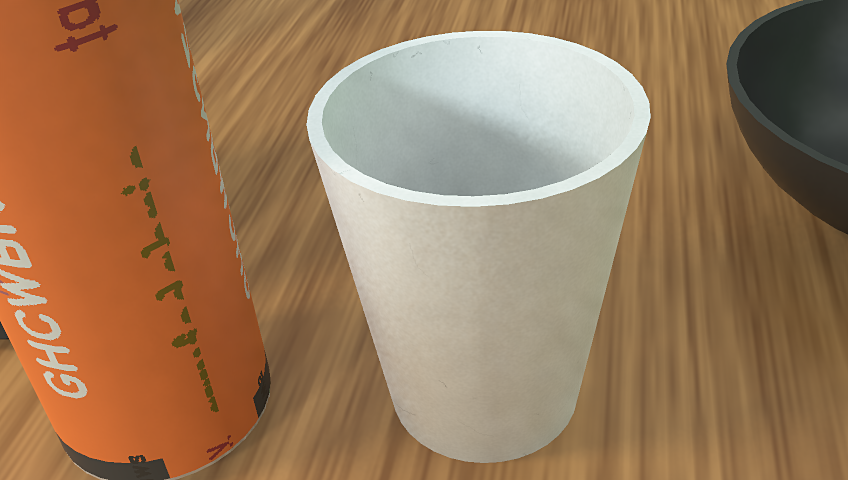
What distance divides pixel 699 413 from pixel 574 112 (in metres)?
0.08

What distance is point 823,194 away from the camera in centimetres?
23.2

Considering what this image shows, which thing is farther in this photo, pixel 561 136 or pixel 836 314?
pixel 836 314

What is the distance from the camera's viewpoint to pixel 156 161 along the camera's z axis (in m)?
0.16

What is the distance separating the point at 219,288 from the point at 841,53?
23.3 centimetres

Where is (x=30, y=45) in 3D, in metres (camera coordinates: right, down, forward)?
(-0.062, -0.030, 0.138)

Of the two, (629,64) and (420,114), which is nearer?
(420,114)

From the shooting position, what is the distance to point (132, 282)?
170 mm

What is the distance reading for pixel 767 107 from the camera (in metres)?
0.29

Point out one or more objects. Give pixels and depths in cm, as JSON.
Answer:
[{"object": "cup", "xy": [488, 265], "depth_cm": 16.0}]

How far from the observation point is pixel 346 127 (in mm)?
190

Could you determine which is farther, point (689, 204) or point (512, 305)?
point (689, 204)

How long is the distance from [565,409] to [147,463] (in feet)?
0.32

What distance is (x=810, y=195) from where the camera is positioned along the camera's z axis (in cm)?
23.8

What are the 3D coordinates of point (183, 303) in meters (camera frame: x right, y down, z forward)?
(-0.049, 0.013, 0.181)

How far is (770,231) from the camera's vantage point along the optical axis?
26.9cm

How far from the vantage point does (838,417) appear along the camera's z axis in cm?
21.3

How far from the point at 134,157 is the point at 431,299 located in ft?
0.20
